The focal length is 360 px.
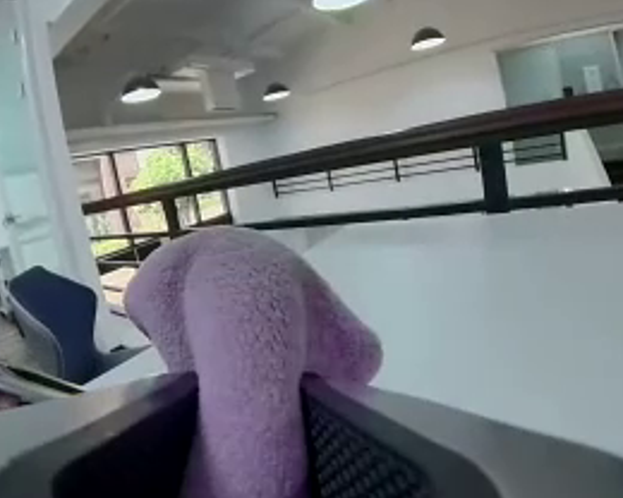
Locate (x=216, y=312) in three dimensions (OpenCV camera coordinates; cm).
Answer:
(-2.8, 1.9, 10.5)

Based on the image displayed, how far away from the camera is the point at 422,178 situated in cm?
688.5

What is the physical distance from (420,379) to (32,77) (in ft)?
8.295

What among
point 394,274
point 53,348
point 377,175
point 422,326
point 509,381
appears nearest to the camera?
point 509,381

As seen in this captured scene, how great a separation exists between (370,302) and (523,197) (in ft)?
2.111

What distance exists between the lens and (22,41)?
5.203 ft

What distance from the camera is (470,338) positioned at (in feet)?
1.358

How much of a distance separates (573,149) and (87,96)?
315.11 inches

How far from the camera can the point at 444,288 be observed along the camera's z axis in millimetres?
557

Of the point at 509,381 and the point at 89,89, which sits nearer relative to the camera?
the point at 509,381

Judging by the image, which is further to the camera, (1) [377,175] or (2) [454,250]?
(1) [377,175]

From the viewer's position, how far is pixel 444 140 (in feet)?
3.123

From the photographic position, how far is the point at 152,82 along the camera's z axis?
4199mm

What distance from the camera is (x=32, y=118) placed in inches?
68.22

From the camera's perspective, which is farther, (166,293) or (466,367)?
(466,367)

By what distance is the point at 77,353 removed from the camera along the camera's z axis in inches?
44.56

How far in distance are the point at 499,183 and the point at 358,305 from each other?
1.941ft

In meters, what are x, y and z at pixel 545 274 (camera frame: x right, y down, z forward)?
(0.351, 0.045, 0.514)

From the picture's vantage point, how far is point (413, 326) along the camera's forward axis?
469 millimetres

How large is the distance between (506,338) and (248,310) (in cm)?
38.6

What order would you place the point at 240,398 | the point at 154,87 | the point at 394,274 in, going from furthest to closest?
1. the point at 154,87
2. the point at 394,274
3. the point at 240,398

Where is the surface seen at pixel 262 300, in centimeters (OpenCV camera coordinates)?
(-1.4, 1.5, 10.6)

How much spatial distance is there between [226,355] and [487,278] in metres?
0.536
